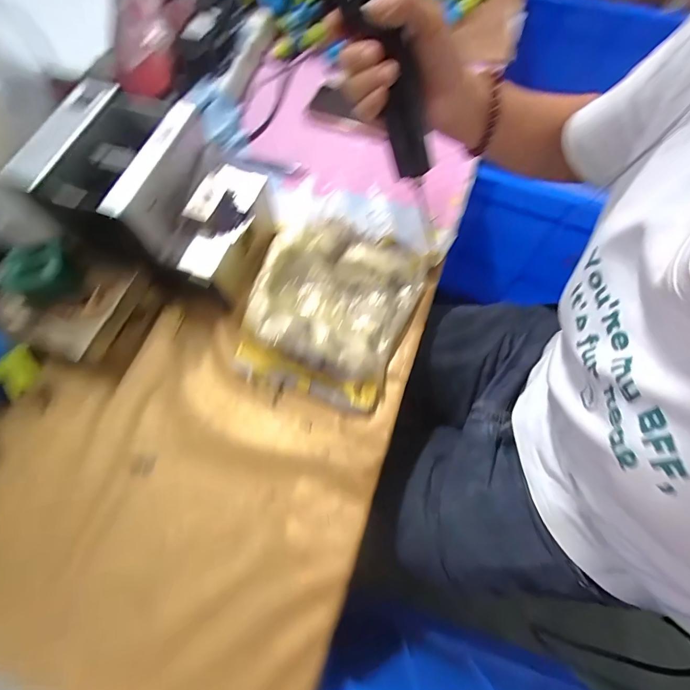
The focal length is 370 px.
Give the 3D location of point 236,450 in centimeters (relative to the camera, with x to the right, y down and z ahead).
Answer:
(-10.7, 10.4, 36.4)

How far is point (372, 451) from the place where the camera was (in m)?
0.36

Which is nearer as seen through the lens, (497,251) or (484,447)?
(484,447)

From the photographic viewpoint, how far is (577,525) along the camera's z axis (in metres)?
0.35

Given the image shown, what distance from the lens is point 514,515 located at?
0.38 m

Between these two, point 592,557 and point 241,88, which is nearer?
point 592,557

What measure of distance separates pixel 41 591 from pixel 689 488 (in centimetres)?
46.0

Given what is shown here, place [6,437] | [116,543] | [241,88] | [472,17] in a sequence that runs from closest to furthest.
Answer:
[116,543], [6,437], [241,88], [472,17]

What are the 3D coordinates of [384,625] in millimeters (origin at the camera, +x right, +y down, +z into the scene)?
(64, 454, 598)

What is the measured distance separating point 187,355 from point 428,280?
0.28 meters

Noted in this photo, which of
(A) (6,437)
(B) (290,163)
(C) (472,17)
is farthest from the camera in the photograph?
(C) (472,17)

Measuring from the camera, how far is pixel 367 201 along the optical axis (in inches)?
19.00

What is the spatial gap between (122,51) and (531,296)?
2.515 feet

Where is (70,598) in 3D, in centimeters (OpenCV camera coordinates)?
(-23.1, 21.3, 31.0)

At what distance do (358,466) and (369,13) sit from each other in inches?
14.05

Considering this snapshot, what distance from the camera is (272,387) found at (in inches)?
14.87

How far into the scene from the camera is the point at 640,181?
9.38 inches

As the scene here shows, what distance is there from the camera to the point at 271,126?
536mm

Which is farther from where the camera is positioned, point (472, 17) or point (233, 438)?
point (472, 17)

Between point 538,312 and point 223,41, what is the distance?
0.61 m

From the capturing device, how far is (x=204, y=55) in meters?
0.54

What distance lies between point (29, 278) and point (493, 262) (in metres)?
0.67

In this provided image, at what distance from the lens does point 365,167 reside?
50.9 cm
